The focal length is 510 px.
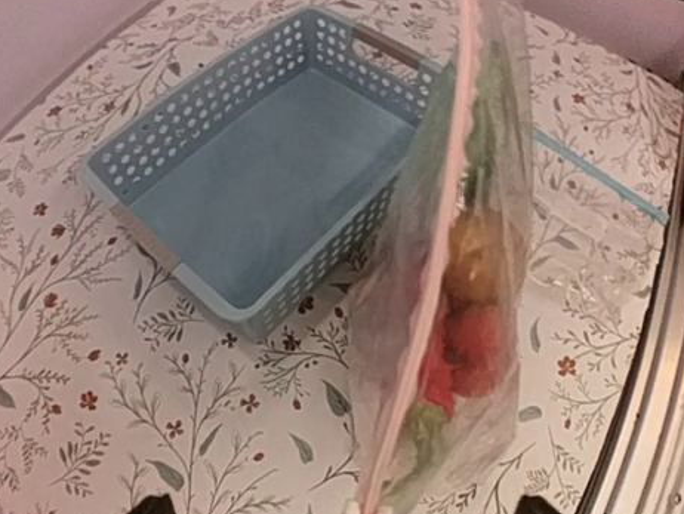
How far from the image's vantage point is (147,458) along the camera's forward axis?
34.6cm

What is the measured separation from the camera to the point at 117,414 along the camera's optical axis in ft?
1.19

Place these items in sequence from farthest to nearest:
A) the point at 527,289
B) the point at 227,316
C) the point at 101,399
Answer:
1. the point at 527,289
2. the point at 101,399
3. the point at 227,316

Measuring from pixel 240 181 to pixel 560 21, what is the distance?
0.56 metres

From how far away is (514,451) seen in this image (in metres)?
0.36

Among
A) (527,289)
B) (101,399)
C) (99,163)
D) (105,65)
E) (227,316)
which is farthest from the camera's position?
(105,65)

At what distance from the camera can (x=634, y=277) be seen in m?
0.43

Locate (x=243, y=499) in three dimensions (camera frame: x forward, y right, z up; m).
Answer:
(0.336, -0.072, -0.177)

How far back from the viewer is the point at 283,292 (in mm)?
343

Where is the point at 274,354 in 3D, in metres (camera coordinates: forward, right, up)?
(0.391, -0.053, -0.077)

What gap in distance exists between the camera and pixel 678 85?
24.06 inches

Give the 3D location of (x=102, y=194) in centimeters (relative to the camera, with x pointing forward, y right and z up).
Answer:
(36.0, -18.5, 4.9)

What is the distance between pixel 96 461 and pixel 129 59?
46.7 cm

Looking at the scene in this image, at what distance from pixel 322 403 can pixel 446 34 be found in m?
0.48

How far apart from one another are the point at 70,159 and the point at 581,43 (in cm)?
66.5

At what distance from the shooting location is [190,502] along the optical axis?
33.2 cm

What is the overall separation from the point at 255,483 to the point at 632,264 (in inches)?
15.59

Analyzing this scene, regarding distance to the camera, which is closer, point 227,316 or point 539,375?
point 227,316

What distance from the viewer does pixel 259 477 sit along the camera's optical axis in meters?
0.34

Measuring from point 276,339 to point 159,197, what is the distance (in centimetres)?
18.2

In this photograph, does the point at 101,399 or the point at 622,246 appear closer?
the point at 101,399

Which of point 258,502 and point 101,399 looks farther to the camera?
point 101,399

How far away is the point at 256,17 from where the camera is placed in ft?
1.98
